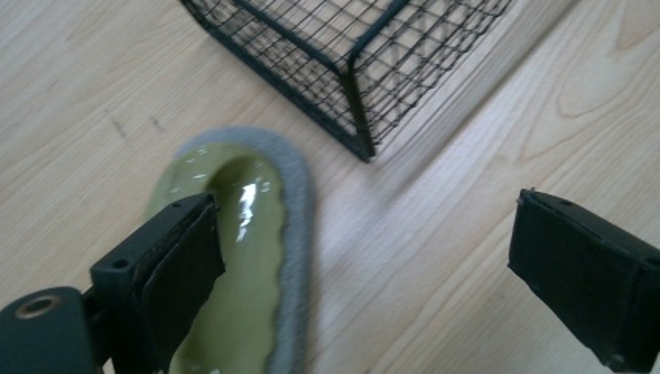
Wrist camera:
The distance between the camera and the green dish at [234, 257] comes out to 5.5 inches.
The depth of the surface at [559, 279] is 3.1 inches.
Looking at the surface at [308, 351] and the surface at [109, 41], the camera sits closer to the surface at [308, 351].
Weighing the surface at [472, 304] against the surface at [436, 61] for camera distance, the nearer is the surface at [472, 304].
The surface at [405, 332] appears at a camera distance of 5.6 inches.
